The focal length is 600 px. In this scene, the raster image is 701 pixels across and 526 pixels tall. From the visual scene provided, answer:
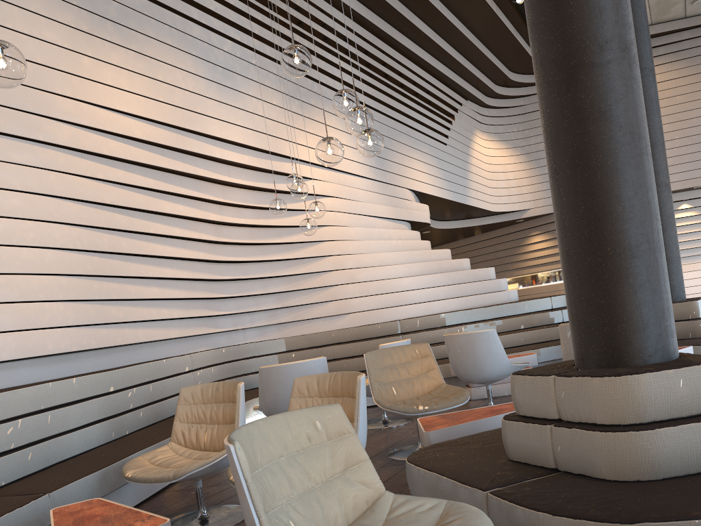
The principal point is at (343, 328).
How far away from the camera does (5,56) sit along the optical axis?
2.16m

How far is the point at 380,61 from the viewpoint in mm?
9349

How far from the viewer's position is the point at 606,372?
216cm

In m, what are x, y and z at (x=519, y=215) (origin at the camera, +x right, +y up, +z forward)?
(4.07, 2.62, 13.98)

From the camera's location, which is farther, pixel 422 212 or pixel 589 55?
pixel 422 212

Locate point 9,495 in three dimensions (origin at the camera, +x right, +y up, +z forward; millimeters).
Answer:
(-1777, -890, 3214)

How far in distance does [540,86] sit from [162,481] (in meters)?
2.55

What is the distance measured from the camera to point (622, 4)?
7.27 ft

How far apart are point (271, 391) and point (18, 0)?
320 cm

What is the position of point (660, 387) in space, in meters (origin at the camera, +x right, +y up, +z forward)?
(1.07, -0.20, 2.04)

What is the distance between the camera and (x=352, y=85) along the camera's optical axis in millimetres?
8243

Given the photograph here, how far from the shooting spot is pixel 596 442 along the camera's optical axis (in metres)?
2.08

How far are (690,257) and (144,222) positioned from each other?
44.7 ft

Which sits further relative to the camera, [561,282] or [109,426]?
[561,282]

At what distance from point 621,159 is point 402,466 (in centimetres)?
249

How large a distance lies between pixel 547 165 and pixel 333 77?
6101mm

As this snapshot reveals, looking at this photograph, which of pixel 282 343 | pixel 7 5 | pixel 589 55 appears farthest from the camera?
pixel 282 343

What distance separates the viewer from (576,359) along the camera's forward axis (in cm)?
242

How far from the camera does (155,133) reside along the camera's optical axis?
16.5 feet

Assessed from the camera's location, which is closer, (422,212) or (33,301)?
(33,301)

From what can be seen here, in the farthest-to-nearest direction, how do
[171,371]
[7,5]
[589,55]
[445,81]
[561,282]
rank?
[561,282]
[445,81]
[171,371]
[7,5]
[589,55]

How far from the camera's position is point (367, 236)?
7887mm

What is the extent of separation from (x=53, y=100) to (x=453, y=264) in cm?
556
